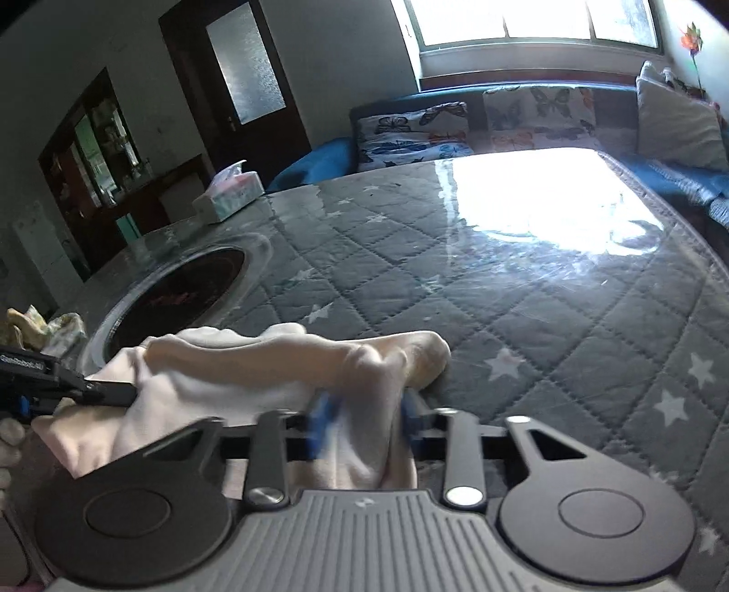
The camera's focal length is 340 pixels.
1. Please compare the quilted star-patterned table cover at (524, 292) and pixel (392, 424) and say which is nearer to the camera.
pixel (392, 424)
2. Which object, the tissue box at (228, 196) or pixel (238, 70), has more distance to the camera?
pixel (238, 70)
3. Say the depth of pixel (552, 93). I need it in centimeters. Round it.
123 cm
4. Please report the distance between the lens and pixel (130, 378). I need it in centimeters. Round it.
23 cm
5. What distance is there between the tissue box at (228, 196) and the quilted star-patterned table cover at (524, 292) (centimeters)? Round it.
56 cm
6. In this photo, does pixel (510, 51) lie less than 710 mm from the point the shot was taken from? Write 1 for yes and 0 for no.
0
